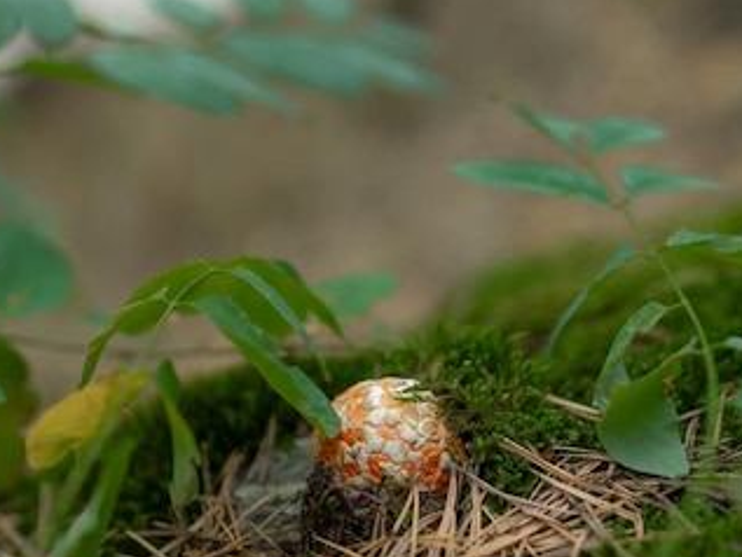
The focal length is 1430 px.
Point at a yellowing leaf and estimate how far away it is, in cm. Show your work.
Position in the image: (80, 417)
Edge pixels: (26, 457), (143, 373)
Size in the image = √((143 − 26)² + (457 − 373)²) = 144 px
Actual size ≈ 3.6 cm
Depth = focal length × actual size / size in the image = 1430 × 3.6 / 144 = 35.8 cm
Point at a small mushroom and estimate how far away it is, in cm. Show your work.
Position in the image: (375, 462)
Edge pixels: (307, 551), (427, 394)
Size in the image = √((427 − 307)² + (551 − 394)²) = 198 px
Actual size ≈ 5.1 cm
Depth = focal length × actual size / size in the image = 1430 × 5.1 / 198 = 36.8 cm
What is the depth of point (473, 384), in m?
0.383
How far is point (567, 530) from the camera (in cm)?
35.4
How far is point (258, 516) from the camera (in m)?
0.393
